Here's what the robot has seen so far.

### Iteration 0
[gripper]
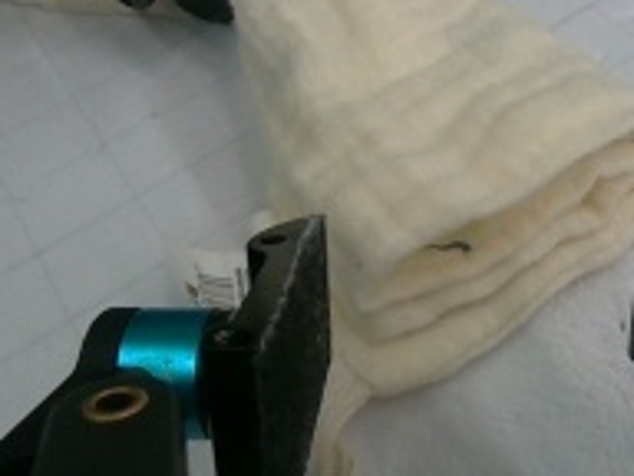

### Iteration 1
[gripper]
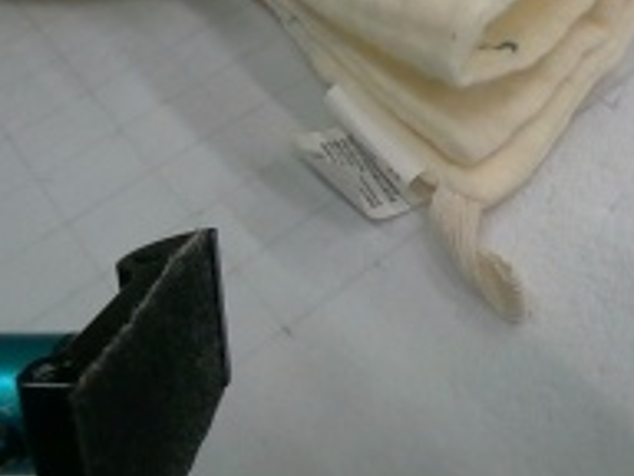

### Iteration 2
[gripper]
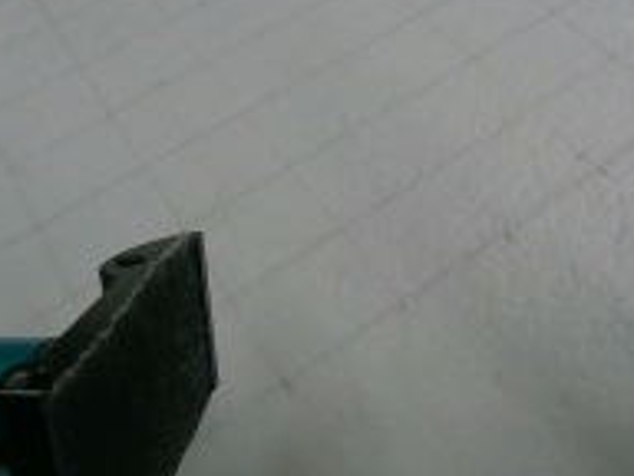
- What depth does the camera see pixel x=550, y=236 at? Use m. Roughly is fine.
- 0.13 m
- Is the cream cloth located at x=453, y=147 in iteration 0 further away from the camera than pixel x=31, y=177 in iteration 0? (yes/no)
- No
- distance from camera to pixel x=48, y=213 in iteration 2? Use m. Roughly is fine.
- 0.16 m
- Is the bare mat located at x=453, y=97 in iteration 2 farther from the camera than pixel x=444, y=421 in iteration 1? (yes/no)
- Yes
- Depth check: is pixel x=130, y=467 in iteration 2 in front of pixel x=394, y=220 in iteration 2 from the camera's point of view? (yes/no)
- Yes
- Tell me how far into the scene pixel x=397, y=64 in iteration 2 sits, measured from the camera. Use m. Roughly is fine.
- 0.16 m
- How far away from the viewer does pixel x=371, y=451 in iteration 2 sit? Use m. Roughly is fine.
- 0.12 m
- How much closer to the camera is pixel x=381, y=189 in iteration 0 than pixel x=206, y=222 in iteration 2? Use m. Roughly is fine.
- 0.03 m
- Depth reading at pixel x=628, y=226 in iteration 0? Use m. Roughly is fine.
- 0.13 m
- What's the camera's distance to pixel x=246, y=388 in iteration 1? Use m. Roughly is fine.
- 0.15 m
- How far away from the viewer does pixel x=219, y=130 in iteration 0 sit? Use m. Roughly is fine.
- 0.18 m
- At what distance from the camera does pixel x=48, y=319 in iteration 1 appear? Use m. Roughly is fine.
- 0.16 m
